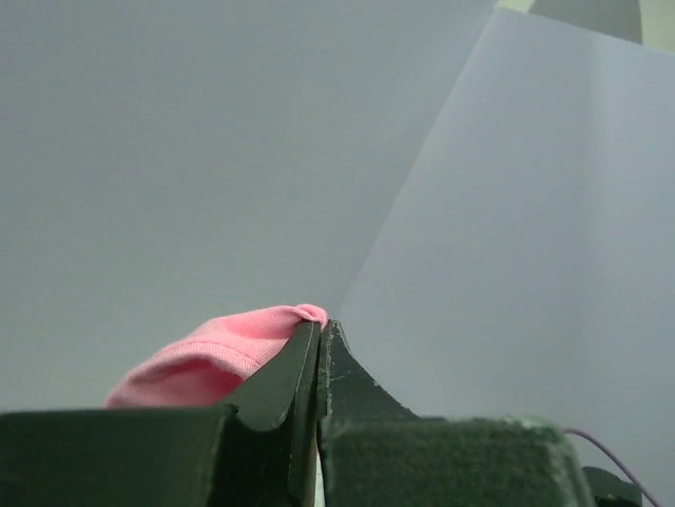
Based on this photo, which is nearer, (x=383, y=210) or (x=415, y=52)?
(x=415, y=52)

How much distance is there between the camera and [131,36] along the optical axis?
40.6cm

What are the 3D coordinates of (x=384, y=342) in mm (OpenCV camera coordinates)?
(100, 214, 1029)

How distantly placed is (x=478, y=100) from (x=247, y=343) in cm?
81.9

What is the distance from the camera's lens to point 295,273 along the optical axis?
2.853ft

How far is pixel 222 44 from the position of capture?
475 millimetres

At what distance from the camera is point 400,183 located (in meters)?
0.950

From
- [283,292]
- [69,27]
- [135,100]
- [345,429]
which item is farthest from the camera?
[283,292]

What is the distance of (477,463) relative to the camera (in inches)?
1.23

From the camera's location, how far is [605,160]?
2.281ft

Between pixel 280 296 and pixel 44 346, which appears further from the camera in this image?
pixel 280 296

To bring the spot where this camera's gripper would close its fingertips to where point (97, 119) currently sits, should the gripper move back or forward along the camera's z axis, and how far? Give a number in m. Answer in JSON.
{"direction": "forward", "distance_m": 0.282}

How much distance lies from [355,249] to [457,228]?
0.801 ft

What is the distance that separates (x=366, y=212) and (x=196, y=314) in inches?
16.53

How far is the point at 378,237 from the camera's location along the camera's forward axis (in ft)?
3.346

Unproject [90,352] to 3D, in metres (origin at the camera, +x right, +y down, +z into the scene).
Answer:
(-0.379, 0.142, 0.607)

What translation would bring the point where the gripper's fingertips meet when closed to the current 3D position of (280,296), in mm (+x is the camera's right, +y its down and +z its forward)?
(-129, 59, 731)

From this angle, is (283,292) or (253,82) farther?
(283,292)

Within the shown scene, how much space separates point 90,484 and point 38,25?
18.19 inches

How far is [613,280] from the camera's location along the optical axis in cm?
71.1

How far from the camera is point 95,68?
0.401 metres

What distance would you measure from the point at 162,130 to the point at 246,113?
0.116m

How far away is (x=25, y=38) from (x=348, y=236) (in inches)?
26.00

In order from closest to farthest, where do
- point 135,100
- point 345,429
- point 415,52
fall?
1. point 345,429
2. point 135,100
3. point 415,52

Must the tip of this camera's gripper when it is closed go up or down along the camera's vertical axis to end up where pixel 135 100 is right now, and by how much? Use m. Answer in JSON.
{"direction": "up", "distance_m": 0.195}

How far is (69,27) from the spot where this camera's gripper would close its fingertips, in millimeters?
401

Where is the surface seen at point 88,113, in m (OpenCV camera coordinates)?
(-0.265, -0.148, 0.421)
